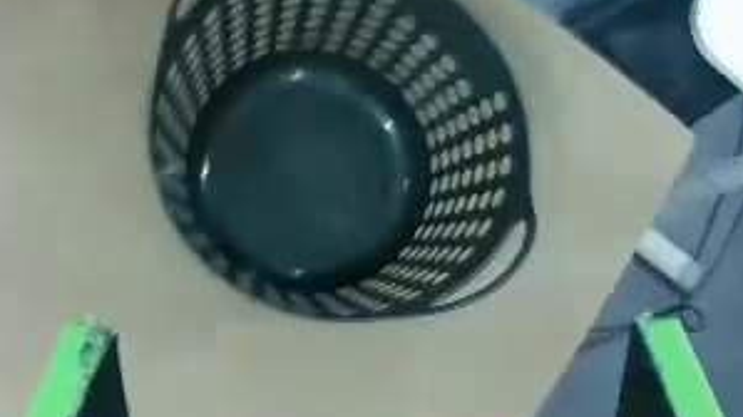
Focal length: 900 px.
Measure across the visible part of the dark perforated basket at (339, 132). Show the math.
True span ≈ 25.3 cm
Edge pixels: (151, 98), (527, 173)
Apparent span = √((527 − 151)² + (173 − 98)²) = 383 px
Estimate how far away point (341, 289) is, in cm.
71.3
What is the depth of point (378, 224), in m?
0.75
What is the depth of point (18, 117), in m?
0.72
